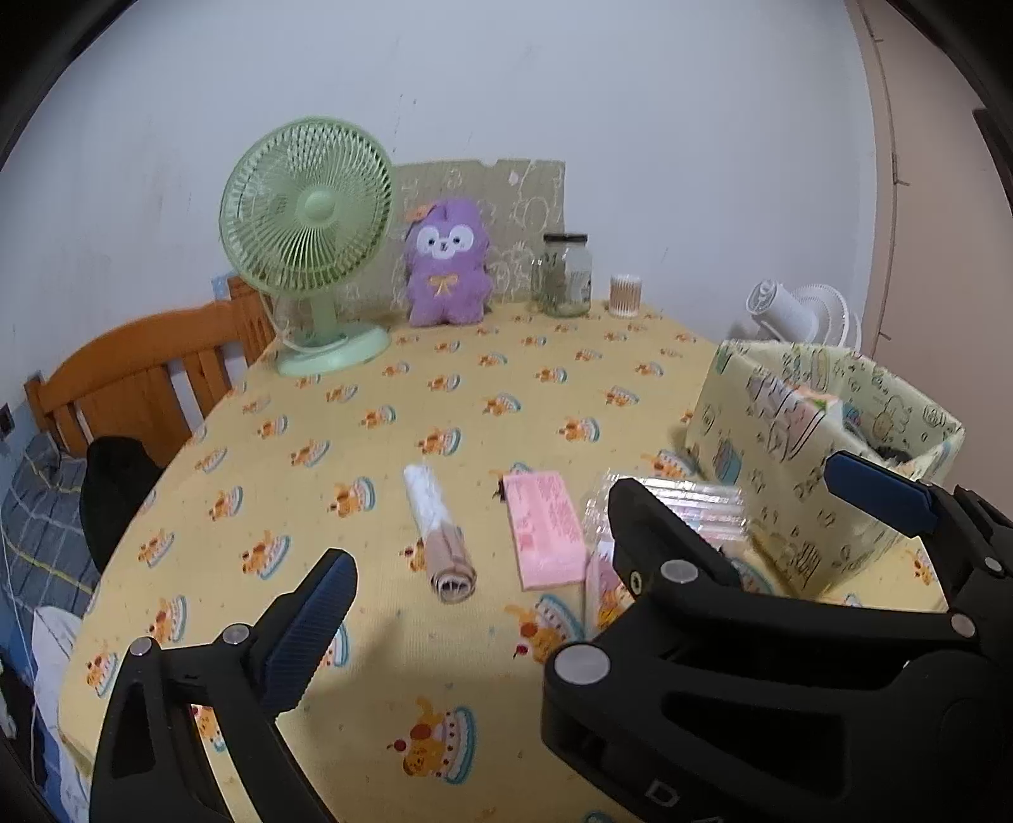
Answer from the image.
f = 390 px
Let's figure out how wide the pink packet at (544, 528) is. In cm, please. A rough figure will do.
The estimated width of the pink packet at (544, 528) is 4 cm.
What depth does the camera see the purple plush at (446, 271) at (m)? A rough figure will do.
Looking through the camera, the purple plush at (446, 271) is about 0.55 m away.
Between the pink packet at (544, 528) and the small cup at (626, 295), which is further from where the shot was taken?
Ranking the small cup at (626, 295) and the pink packet at (544, 528) by depth, the farther comes out as the small cup.
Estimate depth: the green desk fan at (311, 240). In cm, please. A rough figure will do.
Relative to the camera, the green desk fan at (311, 240) sits at a depth of 34 cm.
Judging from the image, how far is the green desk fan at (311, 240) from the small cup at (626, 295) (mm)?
As the crow flies, the green desk fan at (311, 240) to the small cup at (626, 295) is 496 mm.
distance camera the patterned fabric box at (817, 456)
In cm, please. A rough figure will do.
The range from the camera to the patterned fabric box at (817, 456) is 15 cm.
